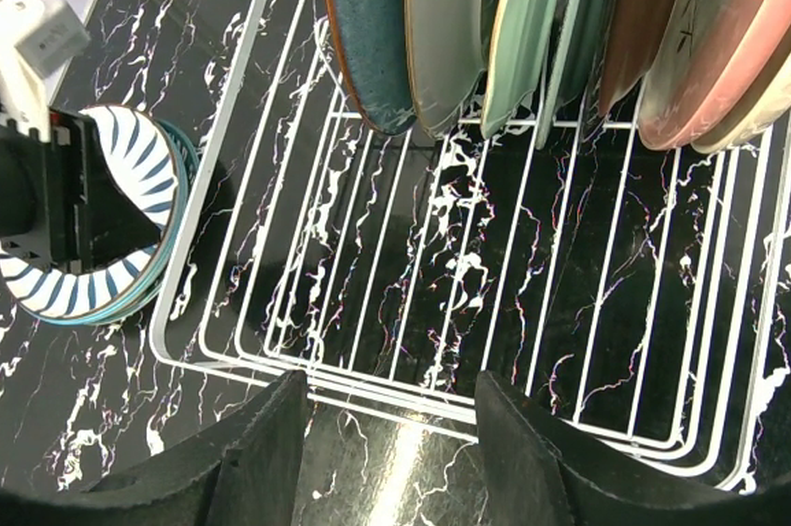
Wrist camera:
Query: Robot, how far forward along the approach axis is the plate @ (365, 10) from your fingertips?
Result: That'd be 18.6 cm.
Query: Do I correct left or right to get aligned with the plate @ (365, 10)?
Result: I'd say left.
